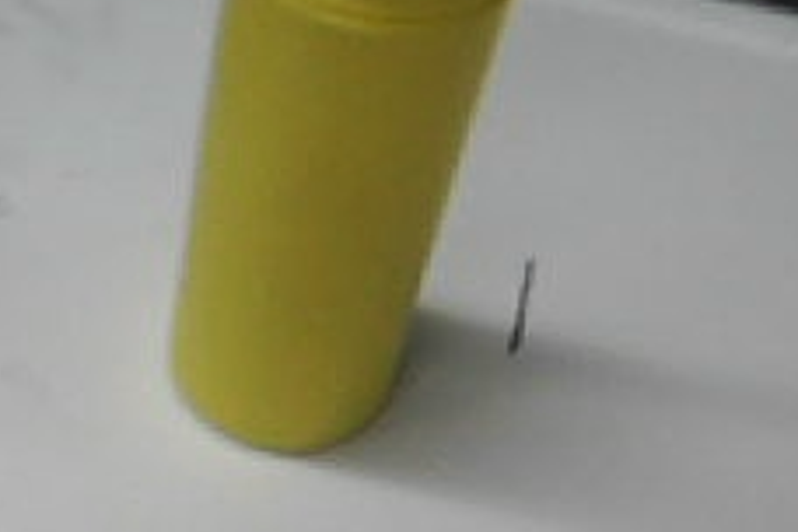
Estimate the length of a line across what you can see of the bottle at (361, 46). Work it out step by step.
True size ~ 5.9 cm
Opposite edges: (221, 14), (483, 74)
Apparent size = sqrt((483 - 221)**2 + (74 - 14)**2) = 269 px
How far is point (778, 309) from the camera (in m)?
0.52
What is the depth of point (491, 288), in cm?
51.0
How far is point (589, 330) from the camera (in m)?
0.51
